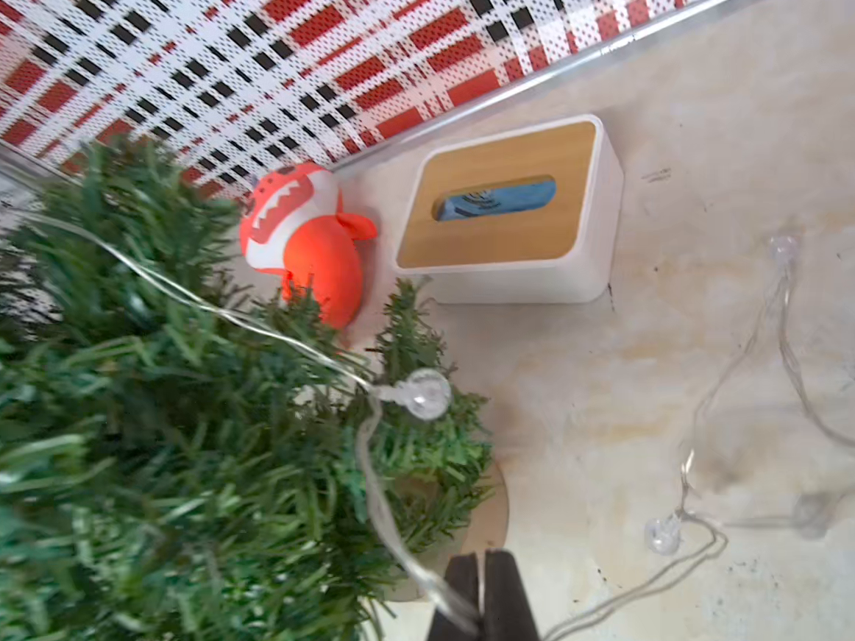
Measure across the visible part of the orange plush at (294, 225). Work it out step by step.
Actual span ≈ 14.1 cm
Edge pixels: (252, 198), (361, 269)
Apparent span = √((361 - 252)² + (269 - 198)²) = 130 px
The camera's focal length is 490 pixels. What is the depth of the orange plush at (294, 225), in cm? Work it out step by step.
Distance from the camera = focal length × actual span / apparent span = 490 × 14.1 / 130 = 53.1 cm
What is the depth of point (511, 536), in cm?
34.9
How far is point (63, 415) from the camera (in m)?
0.148
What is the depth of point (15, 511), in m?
0.138
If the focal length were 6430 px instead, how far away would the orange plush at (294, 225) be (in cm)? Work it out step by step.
Distance from the camera = focal length × actual span / apparent span = 6430 × 14.1 / 130 = 697.4 cm
